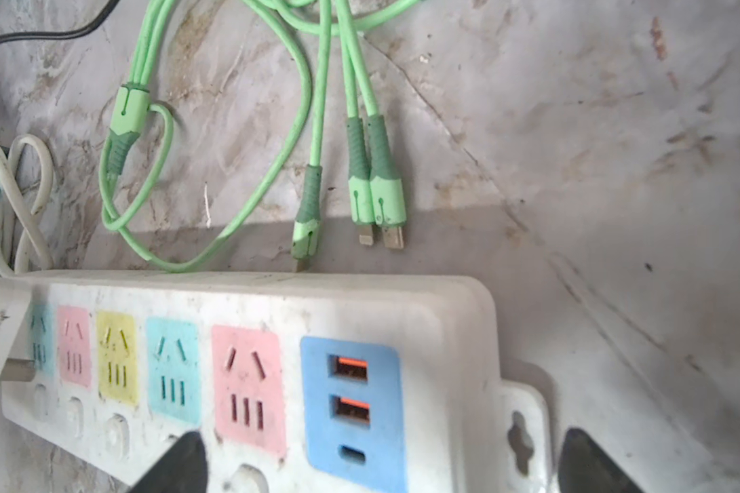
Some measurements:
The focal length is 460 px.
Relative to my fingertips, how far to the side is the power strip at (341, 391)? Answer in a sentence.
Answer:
Compared with the fingertips, the power strip at (341, 391) sits off to the side by 1.2 cm to the left.
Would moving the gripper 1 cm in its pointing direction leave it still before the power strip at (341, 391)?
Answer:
Yes.
